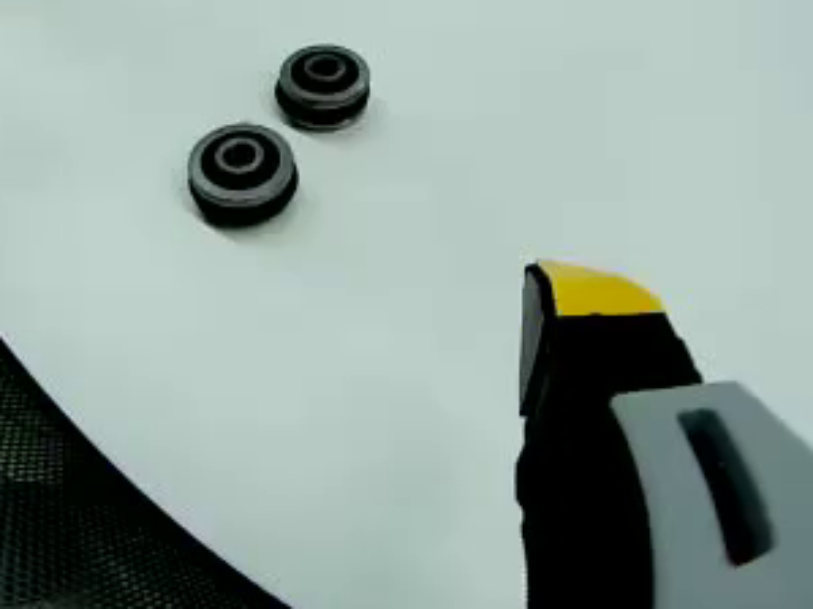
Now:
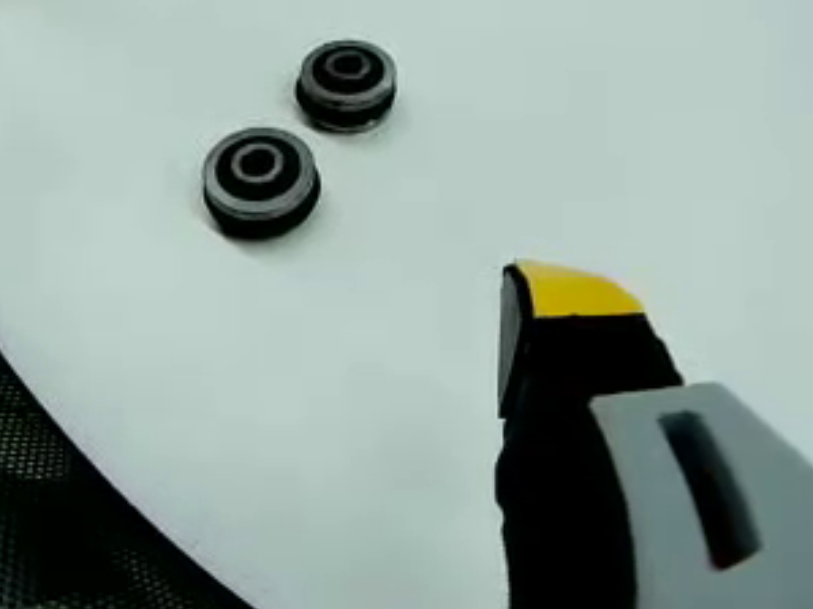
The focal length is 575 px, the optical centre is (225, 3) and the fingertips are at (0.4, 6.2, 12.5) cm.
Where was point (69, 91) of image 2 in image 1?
[59, 90]
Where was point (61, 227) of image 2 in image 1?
[52, 217]
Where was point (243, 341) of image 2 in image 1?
[228, 323]
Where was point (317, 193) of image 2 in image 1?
[296, 184]
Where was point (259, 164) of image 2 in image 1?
[241, 157]
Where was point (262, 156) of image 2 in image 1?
[244, 149]
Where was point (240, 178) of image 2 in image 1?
[223, 168]
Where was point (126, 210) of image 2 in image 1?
[112, 201]
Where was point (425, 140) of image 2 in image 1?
[402, 138]
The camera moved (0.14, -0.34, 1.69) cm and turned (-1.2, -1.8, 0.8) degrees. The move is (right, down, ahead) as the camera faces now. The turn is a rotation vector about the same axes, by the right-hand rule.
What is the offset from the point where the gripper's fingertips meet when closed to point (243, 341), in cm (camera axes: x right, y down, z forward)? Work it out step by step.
Same point in image 1: (228, 323)
Lens distortion: too large to triangulate
Depth by eye ≈ 16.7 cm
Right of the camera ≈ 0.6 cm
Down from the camera ≈ 11.2 cm
From the fingertips = (right, down, depth) - fingertips = (0.6, 11.2, 16.7) - (0.4, 6.2, 12.5) = (0.2, 5.0, 4.2) cm
Between the fingers? no
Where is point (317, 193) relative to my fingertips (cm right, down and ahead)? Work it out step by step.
Same point in image 1: (296, 184)
Lens distortion: small
With the camera's turn undone = (296, 184) rotated by (1.2, 1.8, -0.8) degrees = (316, 170)
Shift in y = 170 - 193 = -23 px
Pixels from centre = 170 - 3 = 167 px
Depth = (focal length * move down - pixels from centre * move ahead) / shift = (575 * (-0.34) - 167 * 1.69) / (-23) = (-195.5 - 282.23) / (-23) = -477.73 / (-23) = 20.8 cm
Right of the camera ≈ 3.5 cm
Down from the camera ≈ 7.2 cm
From the fingertips = (right, down, depth) - fingertips = (3.5, 7.2, 20.8) - (0.4, 6.2, 12.5) = (3.1, 1.0, 8.3) cm
Between the fingers? no
